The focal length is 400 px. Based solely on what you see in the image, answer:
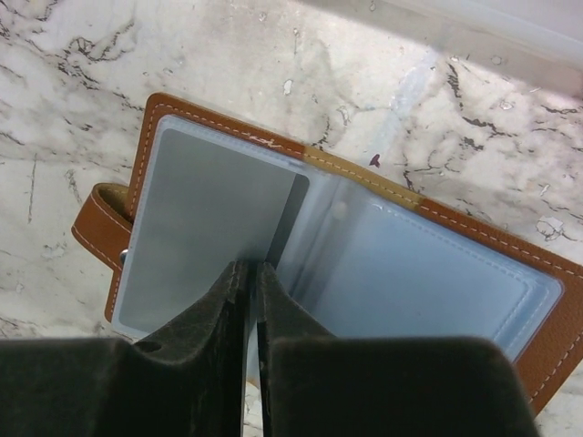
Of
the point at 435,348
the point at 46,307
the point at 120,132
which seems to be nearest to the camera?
the point at 435,348

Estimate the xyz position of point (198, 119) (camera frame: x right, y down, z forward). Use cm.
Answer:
(-3.3, -3.5, 13.8)

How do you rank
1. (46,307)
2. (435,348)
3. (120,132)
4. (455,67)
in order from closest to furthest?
(435,348), (455,67), (120,132), (46,307)

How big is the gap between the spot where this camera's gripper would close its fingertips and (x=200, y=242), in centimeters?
2.2

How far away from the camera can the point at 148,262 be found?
14.9cm

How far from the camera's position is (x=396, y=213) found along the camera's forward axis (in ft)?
0.438

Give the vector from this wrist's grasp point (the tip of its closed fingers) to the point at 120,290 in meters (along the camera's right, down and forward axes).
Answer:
(-0.054, 0.009, 0.006)

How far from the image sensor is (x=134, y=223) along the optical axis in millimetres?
148

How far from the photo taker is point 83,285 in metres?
0.171

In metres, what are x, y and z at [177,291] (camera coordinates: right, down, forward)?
(-0.045, 0.029, 0.151)

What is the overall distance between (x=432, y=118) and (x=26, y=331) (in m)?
0.204

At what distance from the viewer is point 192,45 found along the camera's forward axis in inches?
5.28

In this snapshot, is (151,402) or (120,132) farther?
(120,132)

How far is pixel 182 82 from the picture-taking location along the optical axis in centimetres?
13.8

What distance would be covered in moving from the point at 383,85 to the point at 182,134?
0.069 meters

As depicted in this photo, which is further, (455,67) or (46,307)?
(46,307)

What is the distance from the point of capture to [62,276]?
0.562 ft

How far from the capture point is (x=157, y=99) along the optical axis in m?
0.140

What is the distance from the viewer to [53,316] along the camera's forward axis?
0.587ft

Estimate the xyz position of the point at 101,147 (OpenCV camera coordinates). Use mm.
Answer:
(-74, -28, 150)

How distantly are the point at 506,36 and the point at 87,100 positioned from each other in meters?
0.144

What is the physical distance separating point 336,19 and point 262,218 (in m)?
0.069

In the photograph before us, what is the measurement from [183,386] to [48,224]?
5.93 inches

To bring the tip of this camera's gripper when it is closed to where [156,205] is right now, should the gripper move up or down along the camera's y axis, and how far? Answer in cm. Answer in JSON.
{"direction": "up", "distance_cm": 2.5}

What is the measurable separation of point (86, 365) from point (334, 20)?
125 millimetres

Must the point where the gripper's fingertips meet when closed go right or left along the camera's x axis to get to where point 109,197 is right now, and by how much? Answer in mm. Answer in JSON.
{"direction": "left", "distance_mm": 58}
